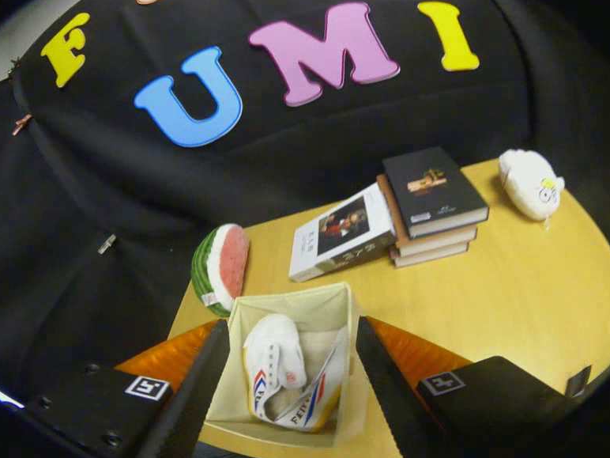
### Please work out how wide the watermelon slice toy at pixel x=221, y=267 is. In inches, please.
5.3 in.

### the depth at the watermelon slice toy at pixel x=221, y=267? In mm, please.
597 mm.

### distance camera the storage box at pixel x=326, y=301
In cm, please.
37.1 cm.

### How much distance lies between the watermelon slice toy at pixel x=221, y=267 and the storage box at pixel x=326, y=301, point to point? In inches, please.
12.5 in.

